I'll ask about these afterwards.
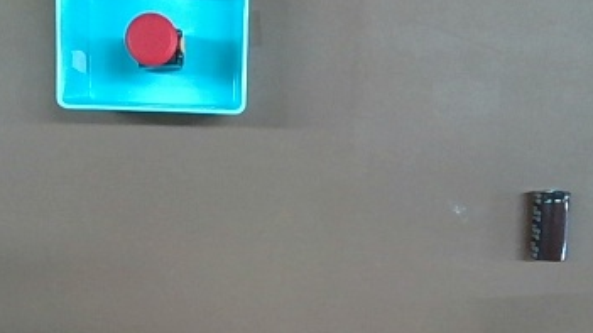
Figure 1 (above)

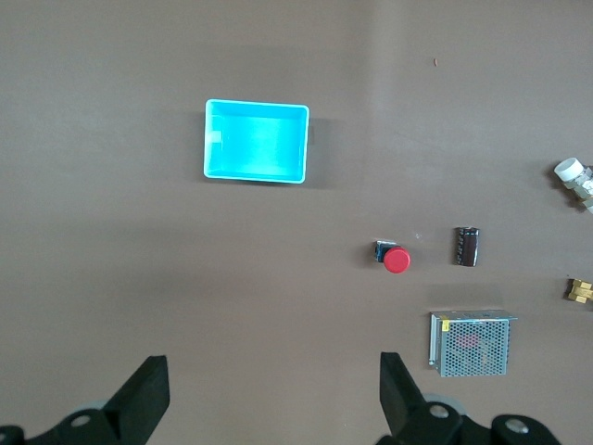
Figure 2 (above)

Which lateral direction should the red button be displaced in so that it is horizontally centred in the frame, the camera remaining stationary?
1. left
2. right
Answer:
1
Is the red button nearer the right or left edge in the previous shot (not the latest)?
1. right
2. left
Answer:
2
